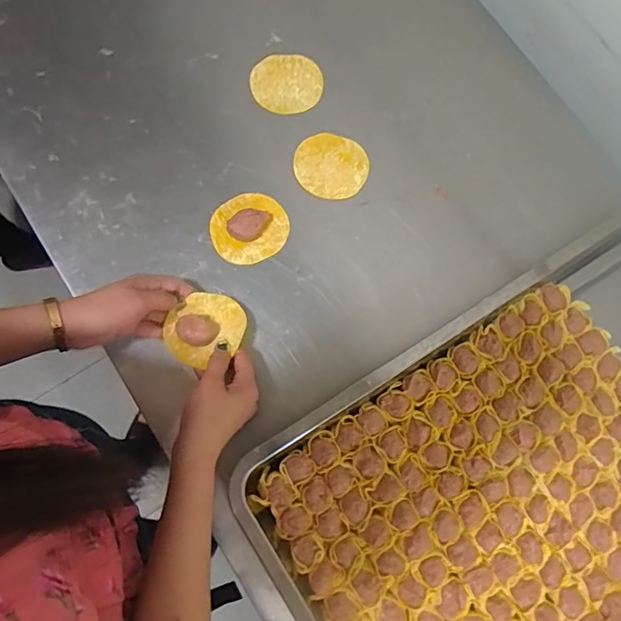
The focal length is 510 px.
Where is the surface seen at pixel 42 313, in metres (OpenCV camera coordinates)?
(-0.227, 0.002, 0.431)

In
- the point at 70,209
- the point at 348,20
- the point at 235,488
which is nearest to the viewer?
the point at 235,488

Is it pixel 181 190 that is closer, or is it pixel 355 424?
pixel 355 424

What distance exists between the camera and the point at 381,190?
1.902 ft

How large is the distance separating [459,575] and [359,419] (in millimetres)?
165

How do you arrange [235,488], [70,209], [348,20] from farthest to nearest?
[348,20] > [70,209] > [235,488]

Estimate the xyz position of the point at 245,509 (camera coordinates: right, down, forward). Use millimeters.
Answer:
(-58, 178, 455)

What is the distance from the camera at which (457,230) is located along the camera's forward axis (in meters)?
0.572

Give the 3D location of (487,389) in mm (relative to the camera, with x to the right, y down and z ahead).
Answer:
(175, 78, 507)

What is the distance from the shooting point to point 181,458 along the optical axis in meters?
0.427

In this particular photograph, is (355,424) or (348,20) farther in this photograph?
(348,20)

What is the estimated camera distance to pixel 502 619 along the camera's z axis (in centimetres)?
46.0

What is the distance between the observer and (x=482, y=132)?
61.9cm

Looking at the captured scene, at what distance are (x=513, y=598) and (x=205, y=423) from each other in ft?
1.058

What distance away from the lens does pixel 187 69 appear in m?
0.597

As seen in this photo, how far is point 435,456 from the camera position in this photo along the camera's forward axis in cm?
49.0

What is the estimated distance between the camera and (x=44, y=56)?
2.010 ft

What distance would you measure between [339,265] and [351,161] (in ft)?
0.408

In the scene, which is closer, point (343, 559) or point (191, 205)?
point (343, 559)

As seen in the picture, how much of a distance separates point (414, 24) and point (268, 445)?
533 millimetres

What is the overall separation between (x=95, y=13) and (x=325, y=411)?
21.68 inches

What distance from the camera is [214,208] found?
1.862ft

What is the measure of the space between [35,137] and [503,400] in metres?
0.577
